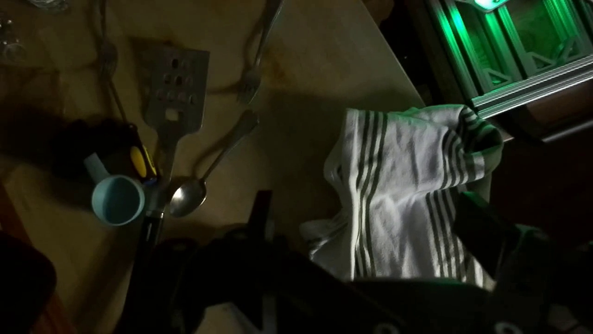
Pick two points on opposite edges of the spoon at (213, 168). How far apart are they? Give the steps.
Actual span ≈ 19.5 cm
Opposite edges: (173, 215), (258, 117)
Span in the image = √((258 − 173)² + (215 − 117)²) = 130 px
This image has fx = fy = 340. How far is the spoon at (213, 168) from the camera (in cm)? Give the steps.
Depth = focal length × actual span / span in the image = 340 × 19.5 / 130 = 51.0 cm
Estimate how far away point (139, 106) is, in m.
0.526
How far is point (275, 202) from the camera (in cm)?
50.9
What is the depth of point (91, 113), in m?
0.528
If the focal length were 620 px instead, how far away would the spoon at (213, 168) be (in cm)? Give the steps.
Depth = focal length × actual span / span in the image = 620 × 19.5 / 130 = 93.0 cm
